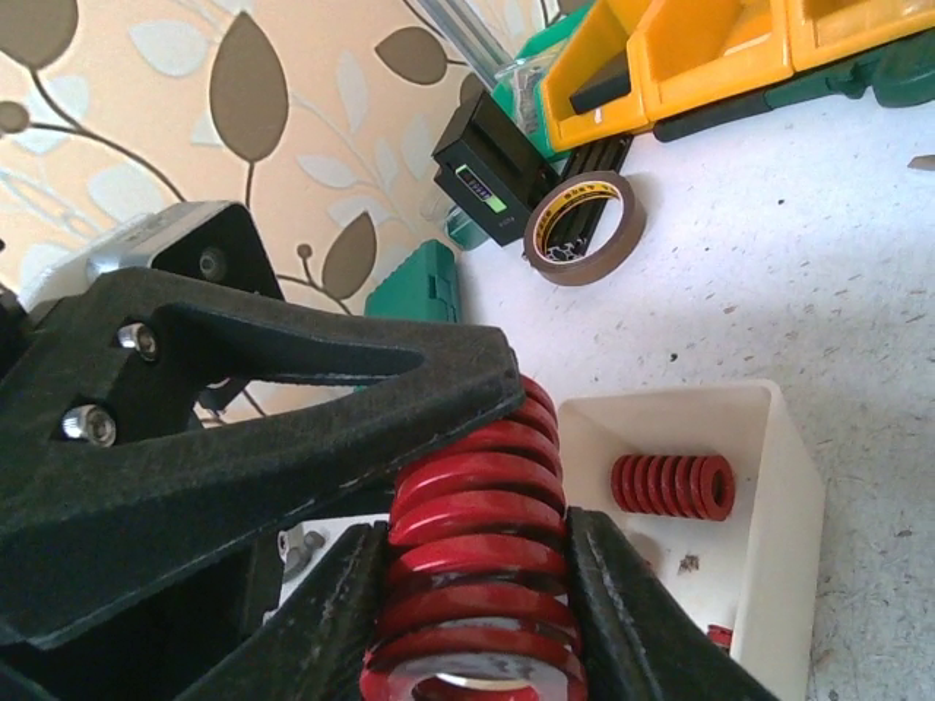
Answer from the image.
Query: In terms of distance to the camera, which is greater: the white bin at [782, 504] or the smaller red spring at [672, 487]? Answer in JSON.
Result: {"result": "smaller red spring"}
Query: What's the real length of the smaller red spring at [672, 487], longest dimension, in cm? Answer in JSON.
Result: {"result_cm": 6}
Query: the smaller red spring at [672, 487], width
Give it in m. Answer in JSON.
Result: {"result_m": 0.03}
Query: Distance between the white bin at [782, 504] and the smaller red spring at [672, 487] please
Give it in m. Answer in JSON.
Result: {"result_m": 0.07}
